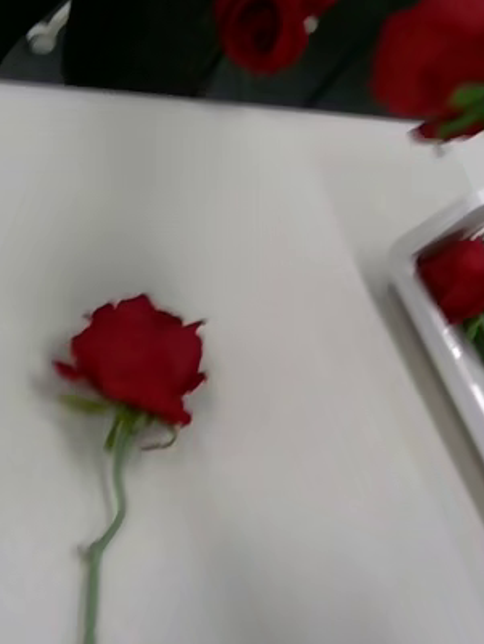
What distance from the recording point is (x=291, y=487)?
0.449 metres

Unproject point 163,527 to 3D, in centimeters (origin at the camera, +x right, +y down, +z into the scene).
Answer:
(-4.8, 12.4, 38.8)

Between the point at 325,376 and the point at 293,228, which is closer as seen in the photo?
the point at 325,376

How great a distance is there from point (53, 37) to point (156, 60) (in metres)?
0.972

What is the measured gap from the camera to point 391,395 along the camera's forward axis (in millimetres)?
543

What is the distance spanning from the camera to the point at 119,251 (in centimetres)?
46.2

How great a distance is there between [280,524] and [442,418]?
0.210 meters

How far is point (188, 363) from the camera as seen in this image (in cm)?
38.1

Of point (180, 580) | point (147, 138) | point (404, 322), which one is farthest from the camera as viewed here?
point (404, 322)

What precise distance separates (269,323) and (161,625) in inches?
9.17

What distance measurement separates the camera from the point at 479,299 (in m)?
0.550

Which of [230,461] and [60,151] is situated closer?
[230,461]

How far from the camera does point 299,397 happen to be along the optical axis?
488 mm

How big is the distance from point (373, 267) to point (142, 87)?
1.124 feet

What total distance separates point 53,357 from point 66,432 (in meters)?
0.049

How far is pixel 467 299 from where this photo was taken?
551mm

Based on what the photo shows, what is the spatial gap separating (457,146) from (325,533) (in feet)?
1.886

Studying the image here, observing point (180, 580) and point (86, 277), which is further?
point (86, 277)

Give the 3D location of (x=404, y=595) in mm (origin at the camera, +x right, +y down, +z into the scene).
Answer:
(117, 197, 458)

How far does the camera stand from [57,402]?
38.7 centimetres

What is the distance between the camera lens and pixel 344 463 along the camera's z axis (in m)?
0.484

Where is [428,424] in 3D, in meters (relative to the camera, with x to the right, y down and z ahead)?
(0.162, 0.089, 0.551)

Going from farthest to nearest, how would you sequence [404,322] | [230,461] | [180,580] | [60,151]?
[404,322] → [60,151] → [230,461] → [180,580]
